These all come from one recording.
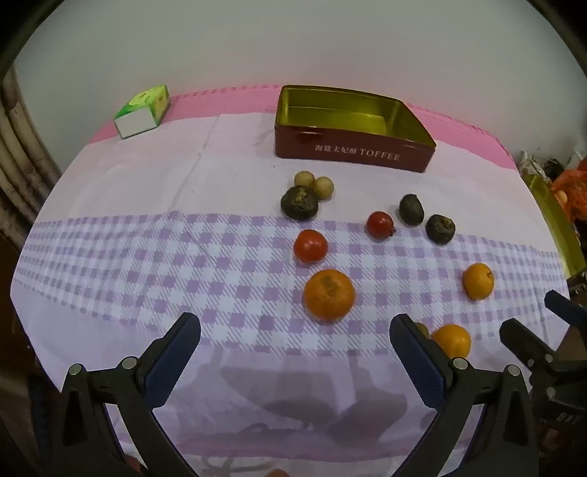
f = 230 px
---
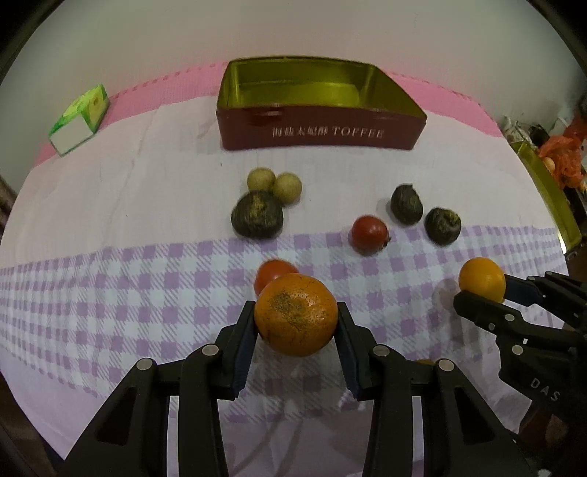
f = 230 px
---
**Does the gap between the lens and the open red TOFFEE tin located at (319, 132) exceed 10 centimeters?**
Yes

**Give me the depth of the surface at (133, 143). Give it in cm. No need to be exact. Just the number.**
22

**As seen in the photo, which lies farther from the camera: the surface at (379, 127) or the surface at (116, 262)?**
surface at (379, 127)

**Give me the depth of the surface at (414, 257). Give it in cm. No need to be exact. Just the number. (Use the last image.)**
18

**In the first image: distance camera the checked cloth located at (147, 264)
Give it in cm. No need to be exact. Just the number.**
23

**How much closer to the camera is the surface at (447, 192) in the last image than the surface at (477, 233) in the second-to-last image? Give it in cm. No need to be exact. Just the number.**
5

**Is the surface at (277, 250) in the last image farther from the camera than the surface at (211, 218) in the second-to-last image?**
No

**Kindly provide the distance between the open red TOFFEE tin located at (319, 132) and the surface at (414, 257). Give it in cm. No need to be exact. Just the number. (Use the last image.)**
15

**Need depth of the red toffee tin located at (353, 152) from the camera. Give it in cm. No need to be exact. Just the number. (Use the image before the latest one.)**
33

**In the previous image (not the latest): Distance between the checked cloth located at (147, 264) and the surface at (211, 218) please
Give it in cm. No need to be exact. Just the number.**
10

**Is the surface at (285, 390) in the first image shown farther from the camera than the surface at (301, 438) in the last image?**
Yes

